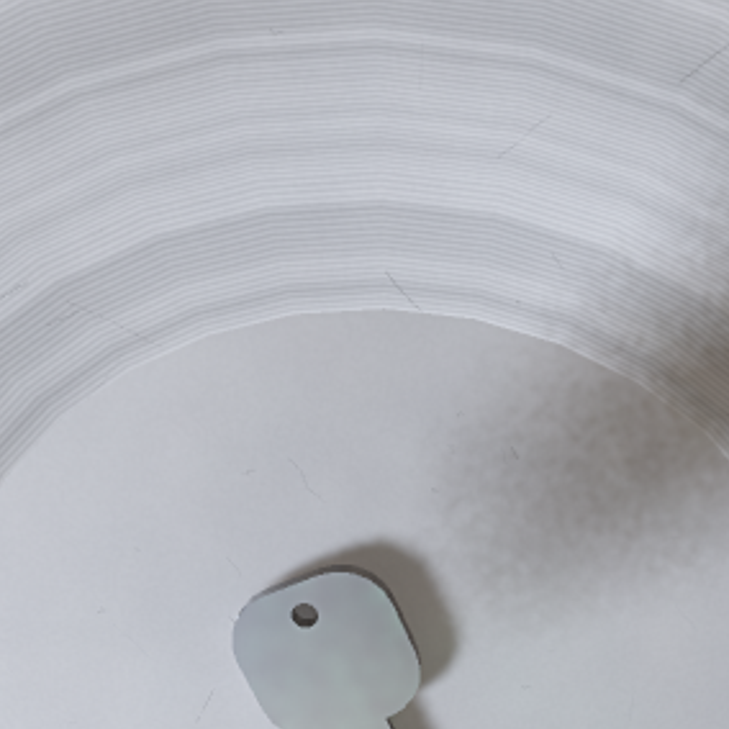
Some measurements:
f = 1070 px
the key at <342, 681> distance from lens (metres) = 0.157
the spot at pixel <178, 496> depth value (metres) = 0.157
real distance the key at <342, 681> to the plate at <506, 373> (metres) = 0.053
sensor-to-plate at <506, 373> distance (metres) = 0.148
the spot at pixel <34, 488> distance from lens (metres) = 0.158
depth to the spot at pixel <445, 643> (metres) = 0.158
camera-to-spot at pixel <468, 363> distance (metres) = 0.149
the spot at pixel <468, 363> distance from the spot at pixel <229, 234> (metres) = 0.036
